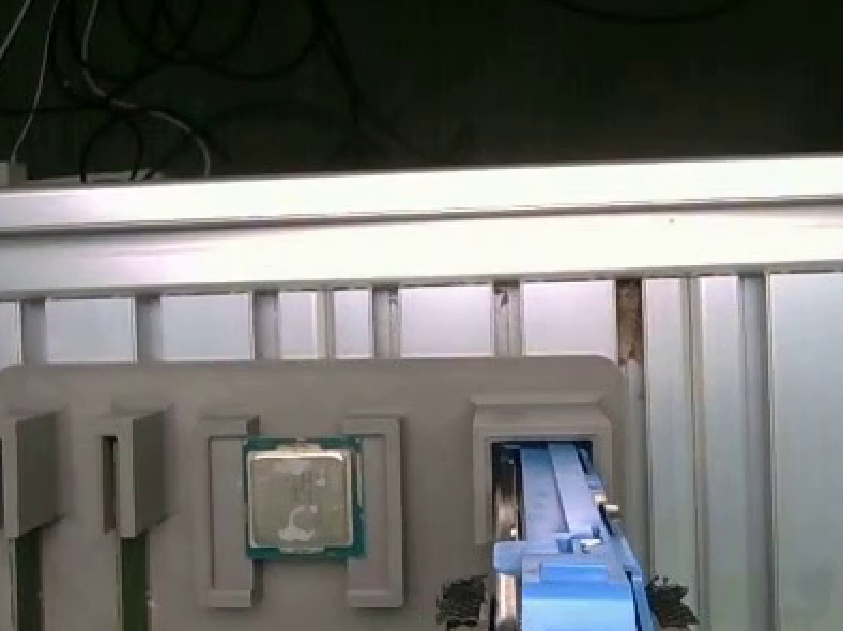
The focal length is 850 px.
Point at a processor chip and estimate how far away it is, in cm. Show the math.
Position in the image: (300, 480)
Endpoints: (302, 441), (302, 555)
Apparent span = 555 - 441 = 114 px
Real span ≈ 3.5 cm
Distance = focal length * real span / apparent span = 850 * 3.5 / 114 = 26.1 cm
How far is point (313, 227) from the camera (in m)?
0.279
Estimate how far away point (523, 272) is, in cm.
27.6
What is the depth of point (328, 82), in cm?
111.3
